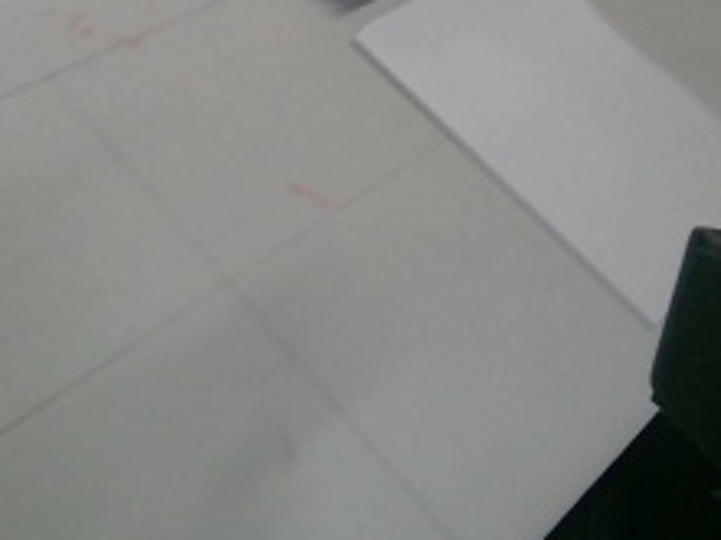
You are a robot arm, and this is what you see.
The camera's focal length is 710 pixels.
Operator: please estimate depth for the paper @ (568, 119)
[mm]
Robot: Roughly 274 millimeters from the viewpoint.
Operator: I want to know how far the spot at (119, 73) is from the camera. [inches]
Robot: About 9.0 inches from the camera.
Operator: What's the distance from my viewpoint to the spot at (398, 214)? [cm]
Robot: I'd say 23.1 centimeters.
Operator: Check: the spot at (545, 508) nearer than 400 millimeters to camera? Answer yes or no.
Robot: yes
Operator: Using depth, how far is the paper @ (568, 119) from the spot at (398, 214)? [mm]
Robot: Around 85 millimeters.
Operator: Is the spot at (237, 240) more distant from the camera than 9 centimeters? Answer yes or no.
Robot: yes
